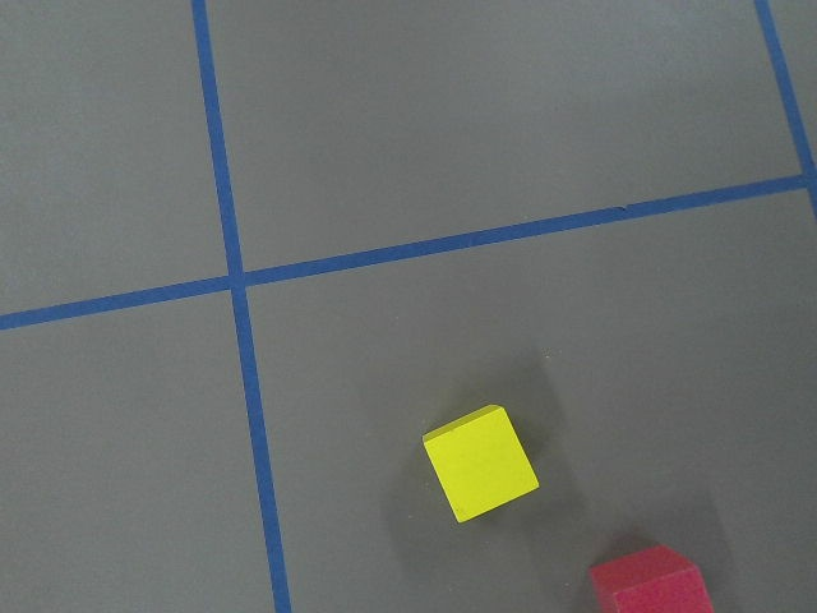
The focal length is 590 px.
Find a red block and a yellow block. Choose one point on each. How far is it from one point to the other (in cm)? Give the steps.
Red block: at (654, 580), depth ≈ 33.4 cm
Yellow block: at (478, 456), depth ≈ 33.7 cm
Difference in the image plane ≈ 12.1 cm
Depth difference = 33.7 - 33.4 = 0.3 cm
Total distance = sqrt(difference in the image plane^2 + depth difference^2) = sqrt(12.1^2 + 0.3^2) = 12.1 cm
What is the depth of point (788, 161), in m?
0.41
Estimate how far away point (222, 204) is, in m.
0.41
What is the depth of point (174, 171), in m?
0.41
